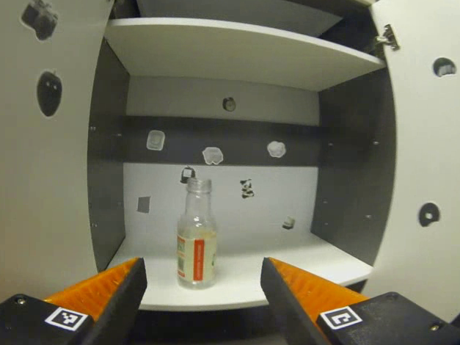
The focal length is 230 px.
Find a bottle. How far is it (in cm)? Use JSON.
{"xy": [196, 221], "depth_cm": 32.3}
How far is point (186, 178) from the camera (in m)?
0.514
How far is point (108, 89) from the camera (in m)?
0.352
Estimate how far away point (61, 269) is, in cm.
16.2
